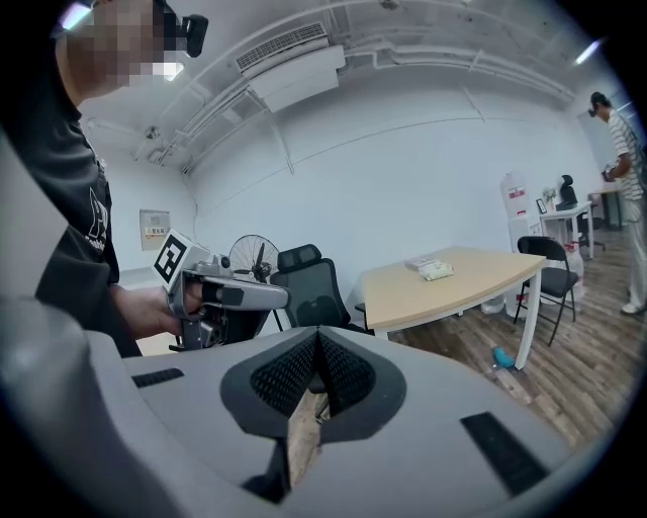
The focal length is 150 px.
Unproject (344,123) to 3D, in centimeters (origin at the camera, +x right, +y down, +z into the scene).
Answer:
(28.1, -152.5, 146.9)

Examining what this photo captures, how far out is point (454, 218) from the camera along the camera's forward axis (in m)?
1.258

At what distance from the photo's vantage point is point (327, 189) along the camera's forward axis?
62.09 inches

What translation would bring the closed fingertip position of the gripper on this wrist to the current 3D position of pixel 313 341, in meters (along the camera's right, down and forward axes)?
(0.002, 0.010, -0.006)

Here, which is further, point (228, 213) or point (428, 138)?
point (228, 213)

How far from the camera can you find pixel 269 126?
167.8 cm

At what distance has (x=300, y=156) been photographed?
1625mm

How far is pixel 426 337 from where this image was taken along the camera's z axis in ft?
3.939

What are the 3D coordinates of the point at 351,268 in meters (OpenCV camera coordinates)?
(0.325, 0.162, 1.578)

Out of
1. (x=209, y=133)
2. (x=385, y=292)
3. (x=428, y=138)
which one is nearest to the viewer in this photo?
(x=385, y=292)

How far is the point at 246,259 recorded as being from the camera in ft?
4.865

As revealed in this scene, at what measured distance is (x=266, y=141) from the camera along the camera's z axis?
5.600 feet

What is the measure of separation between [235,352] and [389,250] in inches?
62.38

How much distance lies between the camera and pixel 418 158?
130.8cm

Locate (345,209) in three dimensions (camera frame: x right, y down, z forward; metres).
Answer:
(0.259, -0.453, 1.545)

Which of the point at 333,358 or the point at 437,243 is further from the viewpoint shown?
the point at 437,243

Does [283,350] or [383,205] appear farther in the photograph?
[383,205]

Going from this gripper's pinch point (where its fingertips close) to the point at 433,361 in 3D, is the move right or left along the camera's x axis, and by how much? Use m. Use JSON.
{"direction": "right", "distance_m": 0.064}

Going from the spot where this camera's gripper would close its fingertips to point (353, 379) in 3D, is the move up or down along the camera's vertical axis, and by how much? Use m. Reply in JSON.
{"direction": "down", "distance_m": 0.019}

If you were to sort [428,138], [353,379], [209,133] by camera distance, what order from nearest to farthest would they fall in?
[353,379] → [428,138] → [209,133]

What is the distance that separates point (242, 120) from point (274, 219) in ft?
5.186

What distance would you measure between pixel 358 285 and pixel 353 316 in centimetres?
36.4

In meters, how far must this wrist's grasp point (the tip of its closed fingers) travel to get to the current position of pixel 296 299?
1.065

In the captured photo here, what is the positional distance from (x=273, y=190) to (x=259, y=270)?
0.975 metres

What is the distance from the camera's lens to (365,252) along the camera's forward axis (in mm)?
1526

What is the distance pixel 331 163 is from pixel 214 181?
5.955 feet

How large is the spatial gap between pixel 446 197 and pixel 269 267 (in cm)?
195.1
